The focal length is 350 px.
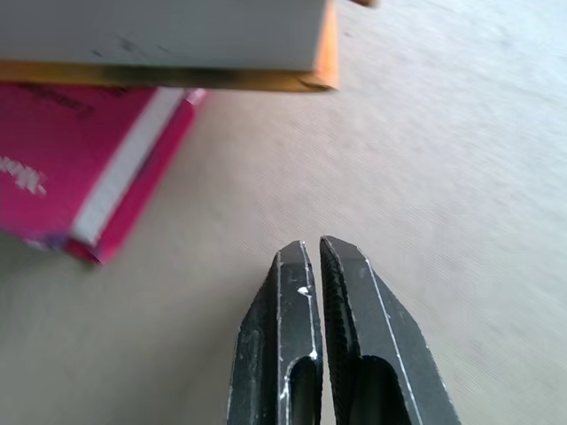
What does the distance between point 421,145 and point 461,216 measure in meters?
0.031

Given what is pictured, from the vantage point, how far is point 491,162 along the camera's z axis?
133mm

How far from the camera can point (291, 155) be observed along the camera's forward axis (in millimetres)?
130

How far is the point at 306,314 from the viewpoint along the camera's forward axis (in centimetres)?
6.5

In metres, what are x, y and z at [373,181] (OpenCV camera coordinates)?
(0.034, -0.012, 0.128)

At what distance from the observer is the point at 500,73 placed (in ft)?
0.503

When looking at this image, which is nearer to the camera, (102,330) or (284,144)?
(102,330)

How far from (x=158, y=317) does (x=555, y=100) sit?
0.178 metres

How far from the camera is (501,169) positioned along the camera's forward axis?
0.131 m

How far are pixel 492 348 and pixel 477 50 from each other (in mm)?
132

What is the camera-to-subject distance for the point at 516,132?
140 millimetres

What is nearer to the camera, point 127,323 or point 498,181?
point 127,323

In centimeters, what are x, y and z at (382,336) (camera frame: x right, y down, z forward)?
(1.8, 2.2, 6.1)

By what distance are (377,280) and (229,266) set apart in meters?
0.052

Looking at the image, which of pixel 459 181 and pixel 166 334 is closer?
pixel 166 334

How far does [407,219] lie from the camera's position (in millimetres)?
122

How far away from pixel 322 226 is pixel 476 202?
5.7 cm

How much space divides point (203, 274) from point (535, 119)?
0.146 metres

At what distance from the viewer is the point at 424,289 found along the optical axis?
111mm

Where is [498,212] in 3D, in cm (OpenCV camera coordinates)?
(7.8, 0.0, 12.3)

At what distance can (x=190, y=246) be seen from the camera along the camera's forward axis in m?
0.112
